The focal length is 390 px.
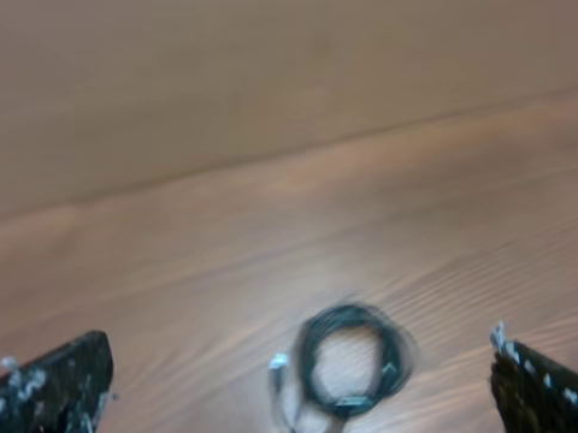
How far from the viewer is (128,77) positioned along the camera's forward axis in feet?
1.467

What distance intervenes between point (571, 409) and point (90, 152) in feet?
1.839

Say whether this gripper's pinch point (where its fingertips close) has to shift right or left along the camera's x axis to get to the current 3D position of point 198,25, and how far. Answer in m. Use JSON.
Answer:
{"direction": "left", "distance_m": 0.100}

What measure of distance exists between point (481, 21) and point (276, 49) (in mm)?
303

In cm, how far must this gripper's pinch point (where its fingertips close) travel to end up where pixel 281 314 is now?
41.9

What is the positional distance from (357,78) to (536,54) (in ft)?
1.107

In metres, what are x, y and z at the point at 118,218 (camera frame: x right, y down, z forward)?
(-0.243, 0.003, 0.570)

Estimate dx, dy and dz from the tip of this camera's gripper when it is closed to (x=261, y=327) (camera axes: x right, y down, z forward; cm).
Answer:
(-3.7, 10.6, 39.9)

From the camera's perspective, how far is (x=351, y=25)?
0.480 meters

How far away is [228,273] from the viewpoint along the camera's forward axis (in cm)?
53.1

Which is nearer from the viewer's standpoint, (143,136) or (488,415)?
(488,415)

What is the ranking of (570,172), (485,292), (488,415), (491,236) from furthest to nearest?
(570,172) → (491,236) → (485,292) → (488,415)

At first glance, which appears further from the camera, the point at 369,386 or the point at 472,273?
the point at 472,273

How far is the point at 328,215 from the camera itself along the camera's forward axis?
58.1cm

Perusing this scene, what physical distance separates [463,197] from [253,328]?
1.240 feet

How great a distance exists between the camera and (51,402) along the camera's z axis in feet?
0.248

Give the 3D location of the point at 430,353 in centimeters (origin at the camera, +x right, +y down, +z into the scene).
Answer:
(17.8, 17.2, 48.2)

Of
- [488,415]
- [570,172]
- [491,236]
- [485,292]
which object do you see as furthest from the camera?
[570,172]

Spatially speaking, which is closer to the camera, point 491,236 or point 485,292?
point 485,292

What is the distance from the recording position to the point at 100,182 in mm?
569

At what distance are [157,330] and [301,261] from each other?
0.668ft

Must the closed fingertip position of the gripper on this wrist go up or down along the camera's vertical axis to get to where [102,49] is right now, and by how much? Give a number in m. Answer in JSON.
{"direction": "up", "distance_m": 0.207}

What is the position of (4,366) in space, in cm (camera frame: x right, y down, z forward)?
(-32.9, 17.4, 46.5)

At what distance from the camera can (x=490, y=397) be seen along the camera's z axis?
456 mm

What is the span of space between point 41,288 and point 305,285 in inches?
13.38

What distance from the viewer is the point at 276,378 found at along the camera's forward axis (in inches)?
18.28

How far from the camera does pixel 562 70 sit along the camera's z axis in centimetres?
69.3
